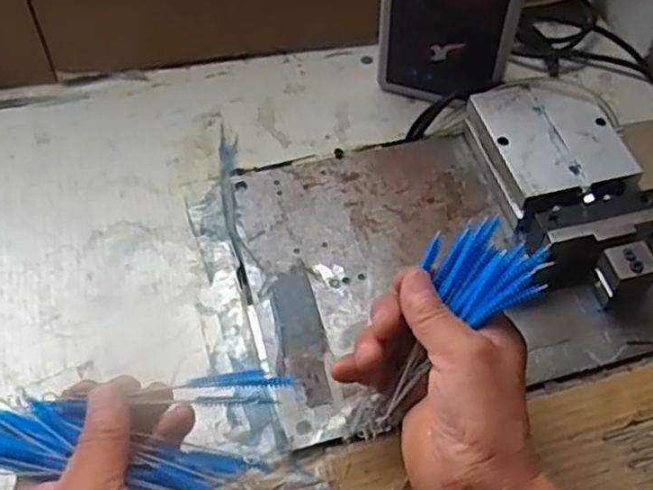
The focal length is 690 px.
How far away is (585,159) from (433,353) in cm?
23.4

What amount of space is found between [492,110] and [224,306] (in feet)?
0.833

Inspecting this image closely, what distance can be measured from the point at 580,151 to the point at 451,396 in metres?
0.258

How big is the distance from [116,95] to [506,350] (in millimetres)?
430

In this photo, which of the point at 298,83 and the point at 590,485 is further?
the point at 298,83

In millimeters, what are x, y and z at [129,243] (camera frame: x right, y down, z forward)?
(-145, -1, 524)

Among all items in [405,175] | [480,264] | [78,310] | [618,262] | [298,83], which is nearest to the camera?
[480,264]

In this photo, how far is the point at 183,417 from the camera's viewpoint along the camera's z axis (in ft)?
1.243

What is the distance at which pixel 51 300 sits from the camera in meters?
0.496

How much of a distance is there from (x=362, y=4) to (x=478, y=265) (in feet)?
1.128

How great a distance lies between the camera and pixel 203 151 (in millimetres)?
580

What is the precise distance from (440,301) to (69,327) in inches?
10.34

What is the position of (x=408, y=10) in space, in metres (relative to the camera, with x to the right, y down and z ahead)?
(0.066, -0.185, 0.545)

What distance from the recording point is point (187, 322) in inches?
18.97

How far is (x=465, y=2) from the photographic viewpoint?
1.710ft

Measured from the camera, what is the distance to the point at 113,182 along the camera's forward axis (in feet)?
1.841

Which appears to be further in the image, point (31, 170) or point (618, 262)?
point (31, 170)

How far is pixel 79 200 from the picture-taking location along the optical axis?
55.0 centimetres

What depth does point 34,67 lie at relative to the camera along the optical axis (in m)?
0.621

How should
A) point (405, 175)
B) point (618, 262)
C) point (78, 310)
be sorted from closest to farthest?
1. point (618, 262)
2. point (78, 310)
3. point (405, 175)

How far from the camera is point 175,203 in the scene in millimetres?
546

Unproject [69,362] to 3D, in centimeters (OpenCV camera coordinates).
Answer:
(-16.9, 7.8, 46.7)

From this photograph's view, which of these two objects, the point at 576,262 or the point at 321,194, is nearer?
the point at 576,262
